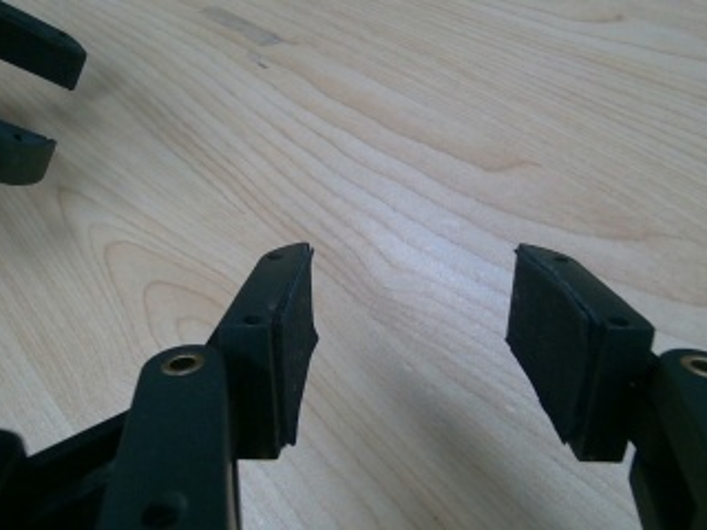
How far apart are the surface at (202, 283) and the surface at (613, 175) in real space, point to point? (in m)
0.152 m.
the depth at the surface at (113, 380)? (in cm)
15.9 cm.
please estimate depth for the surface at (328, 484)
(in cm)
13.2 cm.
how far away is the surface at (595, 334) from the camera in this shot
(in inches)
2.9 in.
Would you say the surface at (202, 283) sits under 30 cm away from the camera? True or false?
True.
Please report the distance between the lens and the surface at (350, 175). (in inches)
7.4 in.
